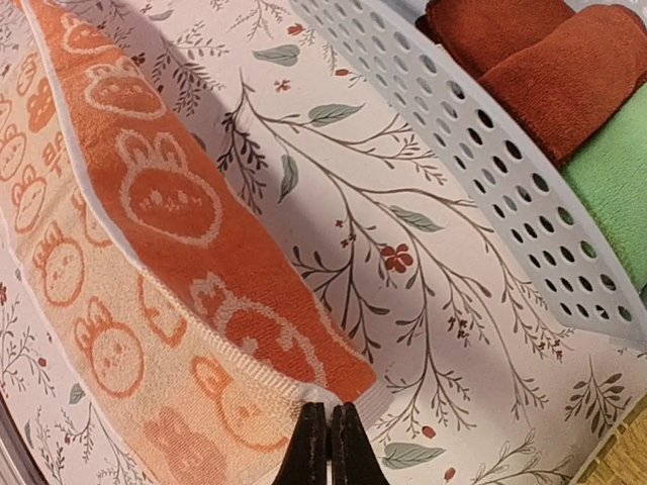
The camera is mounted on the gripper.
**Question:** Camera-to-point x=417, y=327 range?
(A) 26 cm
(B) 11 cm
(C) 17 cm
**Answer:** C

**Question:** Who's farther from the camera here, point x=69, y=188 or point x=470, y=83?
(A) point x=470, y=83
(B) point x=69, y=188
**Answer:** B

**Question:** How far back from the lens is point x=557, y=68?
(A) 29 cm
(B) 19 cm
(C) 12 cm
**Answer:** C

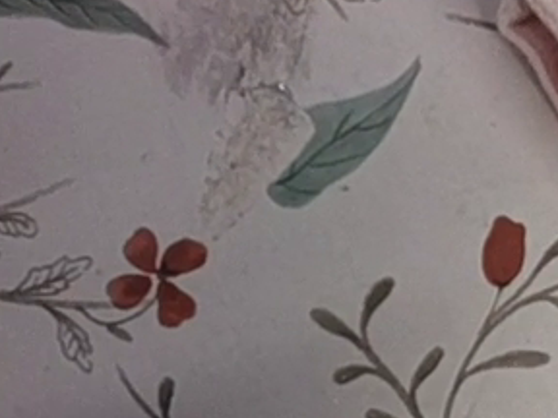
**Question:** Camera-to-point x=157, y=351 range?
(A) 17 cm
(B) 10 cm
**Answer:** B

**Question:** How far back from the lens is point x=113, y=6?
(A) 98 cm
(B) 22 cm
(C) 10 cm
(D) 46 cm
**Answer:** C

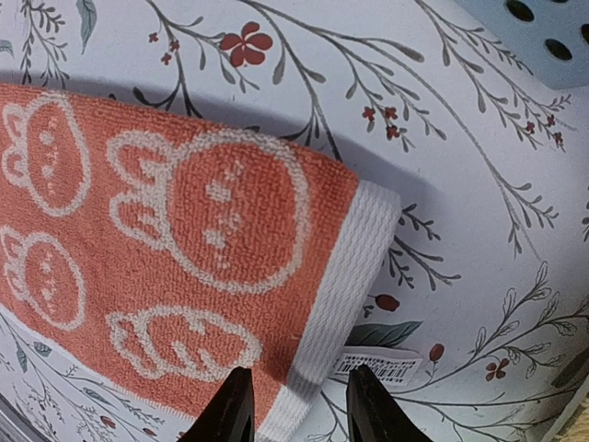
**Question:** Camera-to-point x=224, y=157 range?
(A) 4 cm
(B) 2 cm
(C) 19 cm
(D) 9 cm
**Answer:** D

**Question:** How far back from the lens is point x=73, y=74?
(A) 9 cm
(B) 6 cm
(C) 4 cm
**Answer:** A

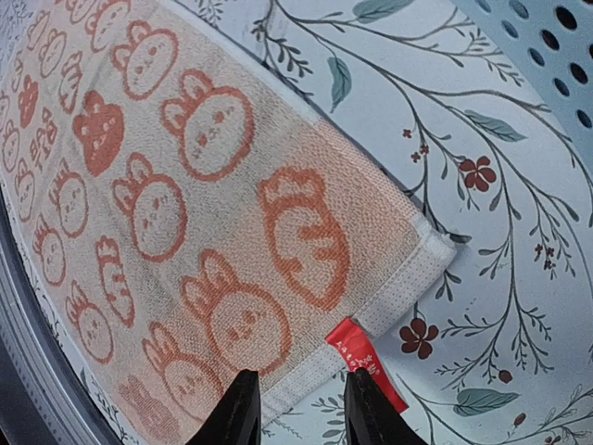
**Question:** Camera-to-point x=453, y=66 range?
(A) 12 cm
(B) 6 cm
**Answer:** A

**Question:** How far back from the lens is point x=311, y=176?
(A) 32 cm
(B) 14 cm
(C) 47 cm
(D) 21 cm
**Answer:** B

